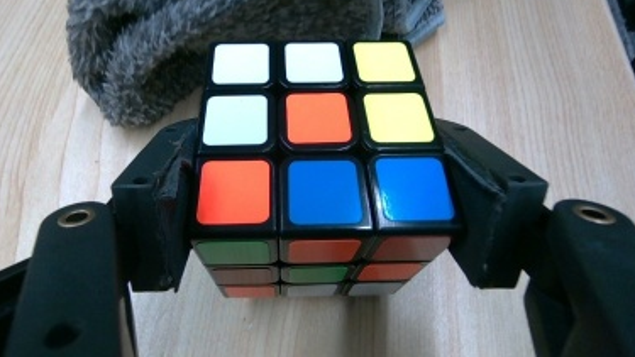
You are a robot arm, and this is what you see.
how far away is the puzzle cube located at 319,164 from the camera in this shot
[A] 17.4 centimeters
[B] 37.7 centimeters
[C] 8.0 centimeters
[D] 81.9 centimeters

[C]

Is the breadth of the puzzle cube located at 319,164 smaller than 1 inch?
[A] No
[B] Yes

[A]

